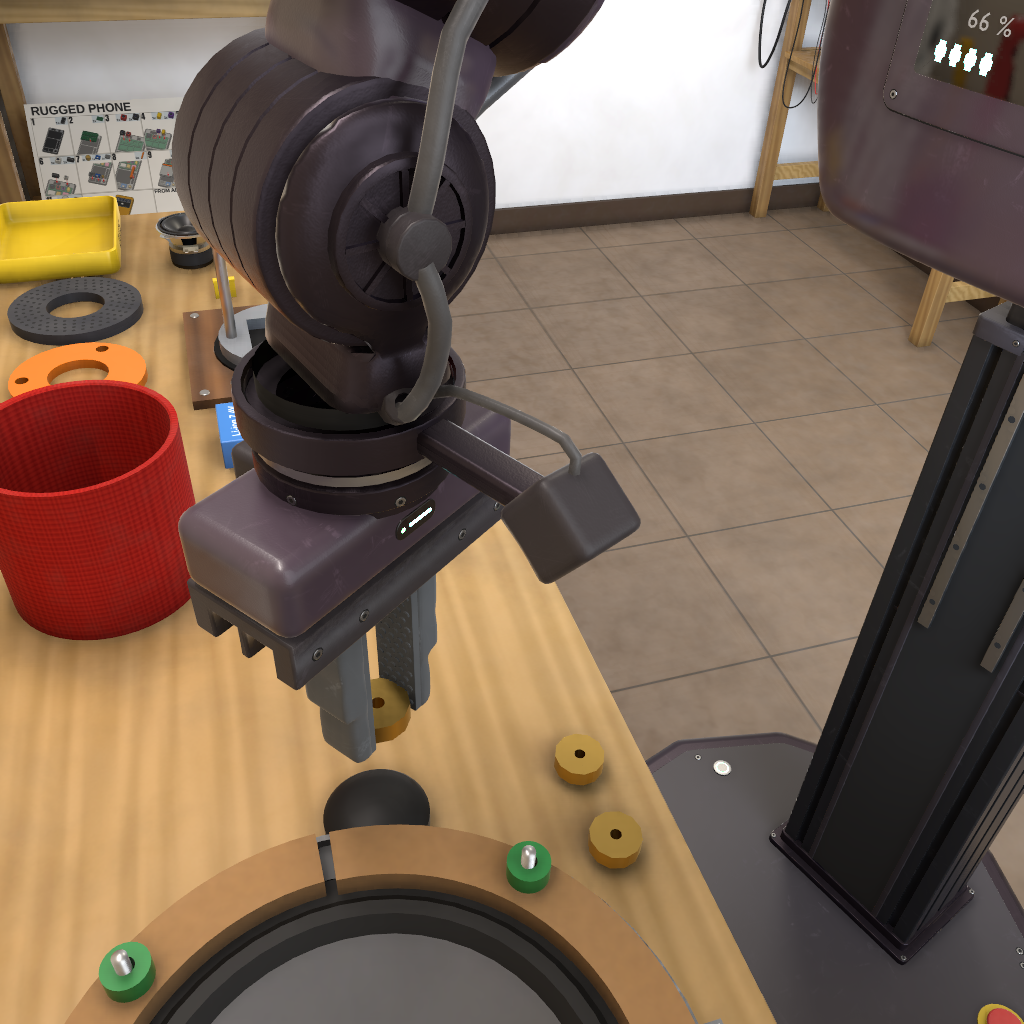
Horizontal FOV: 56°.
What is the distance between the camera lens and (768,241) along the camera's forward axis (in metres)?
3.06

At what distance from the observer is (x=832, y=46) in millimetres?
505

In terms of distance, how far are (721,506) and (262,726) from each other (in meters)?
1.58

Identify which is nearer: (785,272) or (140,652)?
(140,652)

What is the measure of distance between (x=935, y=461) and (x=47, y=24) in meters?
2.43

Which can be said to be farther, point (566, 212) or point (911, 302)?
point (566, 212)

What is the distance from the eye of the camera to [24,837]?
468 millimetres

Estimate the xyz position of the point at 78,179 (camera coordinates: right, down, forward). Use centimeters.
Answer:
(-102.6, -78.7, 229.1)

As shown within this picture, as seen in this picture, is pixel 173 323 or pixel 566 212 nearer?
pixel 173 323

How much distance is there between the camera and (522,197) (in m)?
2.98

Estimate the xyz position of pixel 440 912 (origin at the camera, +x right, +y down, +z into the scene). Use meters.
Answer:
(-0.026, 0.143, 0.346)

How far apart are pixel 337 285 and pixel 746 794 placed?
103.9 cm

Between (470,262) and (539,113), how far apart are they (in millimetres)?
2804

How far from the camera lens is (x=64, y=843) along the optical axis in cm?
46.7

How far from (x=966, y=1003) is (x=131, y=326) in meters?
1.03

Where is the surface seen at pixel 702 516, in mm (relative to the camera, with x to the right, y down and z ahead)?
(386, 9, 1964)

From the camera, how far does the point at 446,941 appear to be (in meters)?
0.34

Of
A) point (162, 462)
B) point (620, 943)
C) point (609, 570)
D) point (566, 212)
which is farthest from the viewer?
point (566, 212)

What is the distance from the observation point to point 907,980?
0.98 m

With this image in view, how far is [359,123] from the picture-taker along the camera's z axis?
0.21 m

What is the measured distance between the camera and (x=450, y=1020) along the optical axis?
33.6 centimetres

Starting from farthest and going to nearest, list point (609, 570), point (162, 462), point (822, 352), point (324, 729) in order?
point (822, 352) > point (609, 570) > point (162, 462) > point (324, 729)

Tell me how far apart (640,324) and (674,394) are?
0.35m
